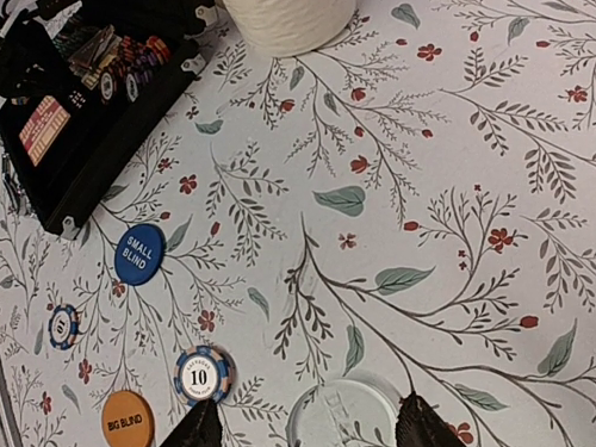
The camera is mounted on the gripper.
What's the range from the camera to the surface at (262,291)?
Approx. 244 millimeters.
Say the depth of the surface at (17,209).
Approx. 379 millimeters.
Compute the norm of the vector from the surface at (396,75) to the surface at (584,74).
Approx. 133 millimeters.
